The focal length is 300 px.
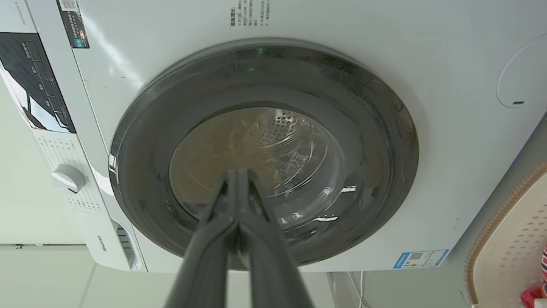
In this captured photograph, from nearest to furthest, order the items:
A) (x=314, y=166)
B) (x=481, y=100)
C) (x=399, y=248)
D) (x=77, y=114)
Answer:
(x=77, y=114)
(x=481, y=100)
(x=314, y=166)
(x=399, y=248)

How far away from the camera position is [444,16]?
15.56 inches

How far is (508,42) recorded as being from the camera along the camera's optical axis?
1.412 feet

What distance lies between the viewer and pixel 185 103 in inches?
14.89

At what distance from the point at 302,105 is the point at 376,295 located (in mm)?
1054

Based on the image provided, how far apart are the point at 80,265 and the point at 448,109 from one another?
1670 mm

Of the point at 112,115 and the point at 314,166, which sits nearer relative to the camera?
the point at 112,115

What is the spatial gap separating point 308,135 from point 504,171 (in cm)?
36.4

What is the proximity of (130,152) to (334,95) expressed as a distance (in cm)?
29.5

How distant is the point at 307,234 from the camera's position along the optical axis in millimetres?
622

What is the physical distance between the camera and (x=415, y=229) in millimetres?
664

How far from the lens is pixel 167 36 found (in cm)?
35.9

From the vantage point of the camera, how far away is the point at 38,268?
1371mm

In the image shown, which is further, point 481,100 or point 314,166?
point 314,166

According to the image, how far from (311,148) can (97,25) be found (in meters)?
0.389

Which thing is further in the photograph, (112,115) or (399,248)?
(399,248)

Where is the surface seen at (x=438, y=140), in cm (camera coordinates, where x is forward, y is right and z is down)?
(51.8, 26.3, -2.2)

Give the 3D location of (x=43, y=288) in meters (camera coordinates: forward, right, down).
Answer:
(1.287, -1.111, 0.655)

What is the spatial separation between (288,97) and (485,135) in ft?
1.142

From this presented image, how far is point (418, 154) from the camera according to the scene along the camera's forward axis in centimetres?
47.7

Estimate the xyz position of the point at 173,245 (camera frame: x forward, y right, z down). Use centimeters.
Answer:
(56.8, -19.9, 18.1)

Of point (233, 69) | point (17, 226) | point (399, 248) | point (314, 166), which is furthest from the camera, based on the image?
point (17, 226)

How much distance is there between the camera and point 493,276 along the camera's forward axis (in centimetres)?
50.9
